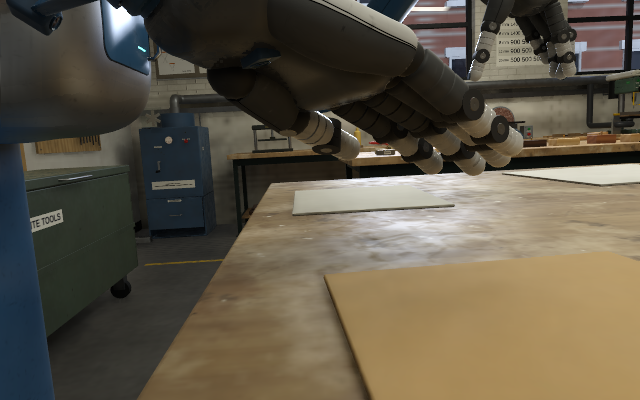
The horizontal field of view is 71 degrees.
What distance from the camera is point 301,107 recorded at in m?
0.30

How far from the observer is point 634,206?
489 mm

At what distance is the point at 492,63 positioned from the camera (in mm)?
5244

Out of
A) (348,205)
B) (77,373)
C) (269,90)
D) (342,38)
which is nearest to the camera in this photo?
(342,38)

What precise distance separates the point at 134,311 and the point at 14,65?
7.849ft

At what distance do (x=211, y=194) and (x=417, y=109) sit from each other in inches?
194.16

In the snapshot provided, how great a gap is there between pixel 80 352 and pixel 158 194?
8.787 ft

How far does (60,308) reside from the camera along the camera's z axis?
2.02m

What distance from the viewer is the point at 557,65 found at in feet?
2.67

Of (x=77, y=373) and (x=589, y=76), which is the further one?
(x=589, y=76)

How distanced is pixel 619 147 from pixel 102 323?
3030mm

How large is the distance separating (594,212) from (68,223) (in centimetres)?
223.2

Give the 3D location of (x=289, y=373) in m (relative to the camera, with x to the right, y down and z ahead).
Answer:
(-0.012, 0.068, 0.176)

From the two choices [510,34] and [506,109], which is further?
[510,34]

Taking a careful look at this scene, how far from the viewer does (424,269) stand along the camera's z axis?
0.29 meters

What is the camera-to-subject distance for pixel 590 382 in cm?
15.2

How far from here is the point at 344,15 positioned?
216mm

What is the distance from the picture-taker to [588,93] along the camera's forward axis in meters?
5.22

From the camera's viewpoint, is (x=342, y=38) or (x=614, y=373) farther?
(x=342, y=38)

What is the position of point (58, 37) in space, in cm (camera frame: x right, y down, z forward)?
(-30.5, -18.9, 51.8)

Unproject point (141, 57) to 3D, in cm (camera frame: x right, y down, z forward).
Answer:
(-28.4, -22.7, 70.8)

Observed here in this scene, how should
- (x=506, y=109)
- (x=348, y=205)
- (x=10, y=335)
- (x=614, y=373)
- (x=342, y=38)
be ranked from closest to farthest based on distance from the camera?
(x=614, y=373) < (x=342, y=38) < (x=348, y=205) < (x=10, y=335) < (x=506, y=109)

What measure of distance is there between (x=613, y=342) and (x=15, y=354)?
845 millimetres
